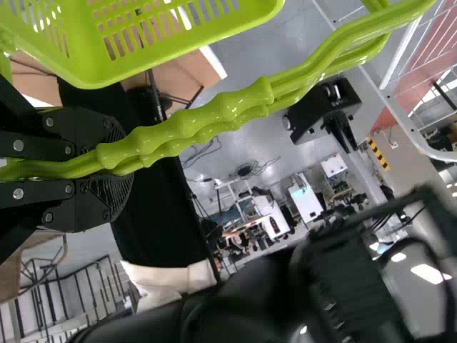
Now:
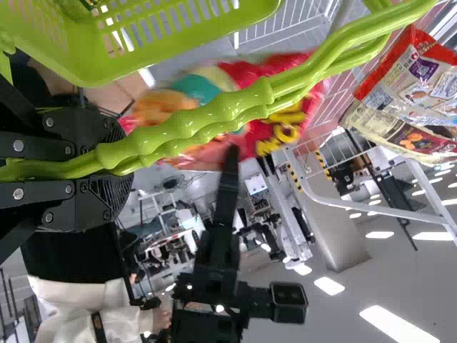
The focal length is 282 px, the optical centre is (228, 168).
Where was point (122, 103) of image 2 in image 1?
[191, 91]
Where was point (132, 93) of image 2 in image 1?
[200, 79]
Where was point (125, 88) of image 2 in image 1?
[192, 75]
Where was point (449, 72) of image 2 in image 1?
out of view
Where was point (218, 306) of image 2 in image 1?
hidden
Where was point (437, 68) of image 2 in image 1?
out of view
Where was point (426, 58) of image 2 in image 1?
out of view
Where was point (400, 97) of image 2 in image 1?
out of view
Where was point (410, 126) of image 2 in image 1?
out of view
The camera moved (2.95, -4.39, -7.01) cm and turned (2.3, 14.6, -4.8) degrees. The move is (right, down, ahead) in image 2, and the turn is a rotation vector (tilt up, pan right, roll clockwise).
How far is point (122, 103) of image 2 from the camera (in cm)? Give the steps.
Same point in image 1: (191, 91)
Lens distortion: small
With the camera's turn undone = (191, 91) rotated by (-2.3, -14.6, 4.8) degrees = (121, 92)
Parallax in y = 92 − 103 = -11 px
Pixels from centre = 92 − 168 = -76 px
Depth = (focal length × move down − pixels from centre × move ahead) / parallax = (282 × (-4.39) − (-76) × (-7.01)) / (-11) = (-1237.98 − 532.76) / (-11) = -1770.74 / (-11) = 161.0 cm
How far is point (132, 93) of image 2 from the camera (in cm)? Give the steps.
Same point in image 1: (200, 79)
Lens distortion: small
With the camera's turn undone = (200, 79) rotated by (-2.3, -14.6, 4.8) degrees = (132, 81)
Parallax in y = 81 − 93 = -12 px
Pixels from centre = 81 − 168 = -87 px
Depth = (focal length × move down − pixels from centre × move ahead) / parallax = (282 × (-4.39) − (-87) × (-7.01)) / (-12) = (-1237.98 − 609.87) / (-12) = -1847.85 / (-12) = 154.0 cm
